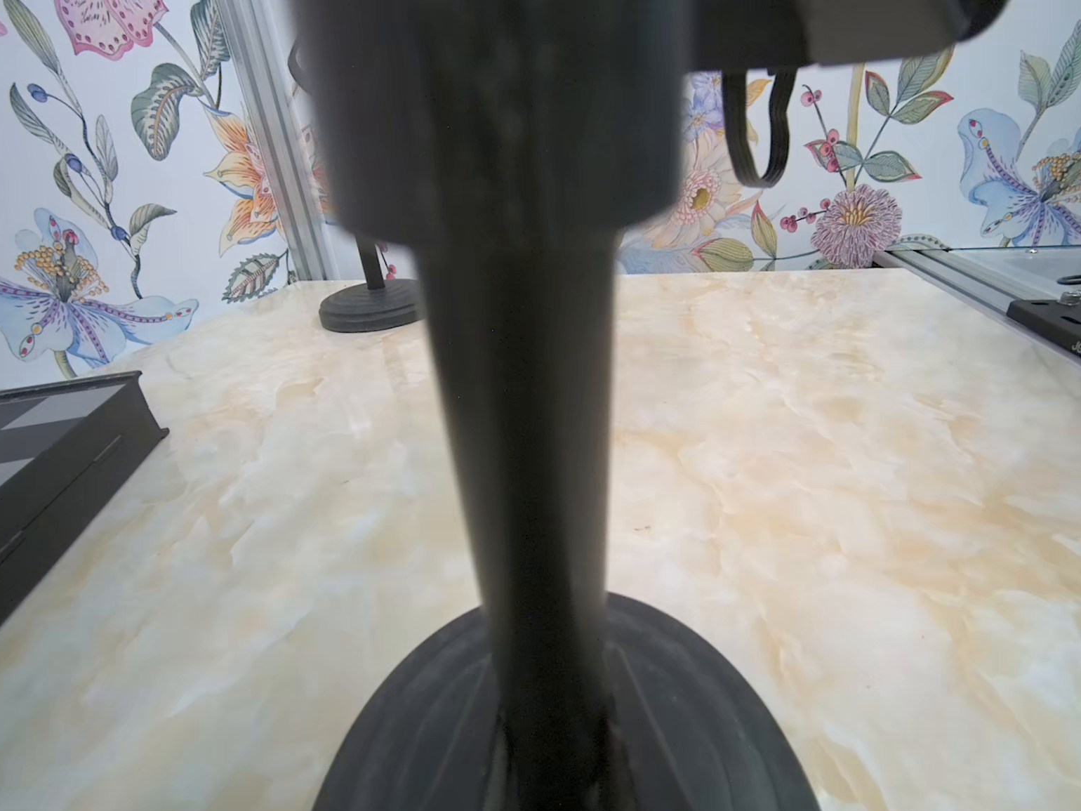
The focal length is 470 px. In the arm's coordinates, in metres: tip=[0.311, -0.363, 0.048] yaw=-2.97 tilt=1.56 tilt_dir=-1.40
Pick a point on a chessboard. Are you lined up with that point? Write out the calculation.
Chessboard: at (10, 463)
Spot straight below the gripper: (573, 809)
Error right in the image ≈ -0.228 m
Error up in the image ≈ 0.103 m
Image right, in the arm's axes = (cos(yaw), sin(yaw)) = (cos(-2.97), sin(-2.97)) = (-0.985, -0.171)
Image up, in the arm's axes = (-sin(yaw), cos(yaw)) = (0.171, -0.985)
Move = error right × image right + error up × image up = -0.228 × (-0.985, -0.171) + 0.103 × (0.171, -0.985) = (0.242, -0.062) m
Goal = tip + move = (0.311, -0.363) + (0.242, -0.062) = (0.553, -0.425) m
Length of the move = √(0.242² + (-0.062)²) = 0.250 m
Lined up (within 0.02 m)? 0.250 ≥ 0.02, so no
